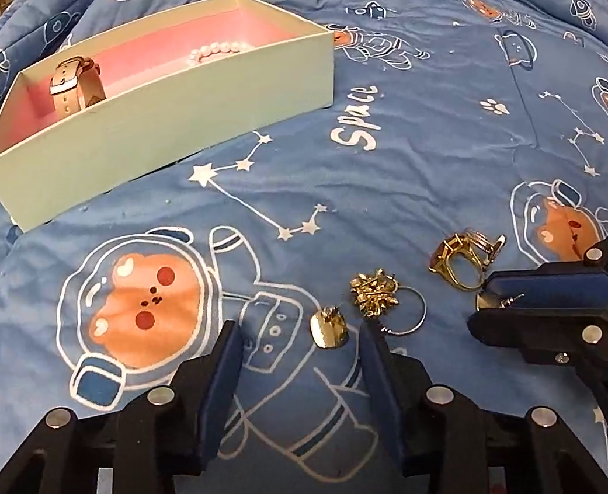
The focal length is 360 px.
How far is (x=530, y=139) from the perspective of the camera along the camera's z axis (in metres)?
0.19

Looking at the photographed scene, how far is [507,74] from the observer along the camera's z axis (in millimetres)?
243

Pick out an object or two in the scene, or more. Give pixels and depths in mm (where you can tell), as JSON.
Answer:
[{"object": "ring", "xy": [376, 294]}, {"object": "watch", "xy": [76, 84], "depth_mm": 152}]

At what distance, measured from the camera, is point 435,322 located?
0.12 meters

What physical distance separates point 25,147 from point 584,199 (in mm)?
297

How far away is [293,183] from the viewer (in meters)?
0.16

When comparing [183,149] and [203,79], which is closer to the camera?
[203,79]

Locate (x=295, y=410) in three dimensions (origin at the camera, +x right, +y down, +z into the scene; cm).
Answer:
(-0.2, 4.9, 10.0)

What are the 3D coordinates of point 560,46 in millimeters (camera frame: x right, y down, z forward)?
(276, -212, 263)

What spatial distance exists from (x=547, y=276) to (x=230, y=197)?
0.14 meters

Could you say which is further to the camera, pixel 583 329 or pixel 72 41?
pixel 72 41

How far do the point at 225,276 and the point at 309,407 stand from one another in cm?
5.8

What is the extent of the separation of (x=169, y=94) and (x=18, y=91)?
0.515 ft

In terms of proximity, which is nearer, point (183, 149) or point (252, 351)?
point (252, 351)

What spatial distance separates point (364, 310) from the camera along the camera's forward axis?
123 millimetres

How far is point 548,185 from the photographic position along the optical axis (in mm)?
168

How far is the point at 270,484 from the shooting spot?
8.4cm

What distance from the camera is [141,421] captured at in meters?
0.07
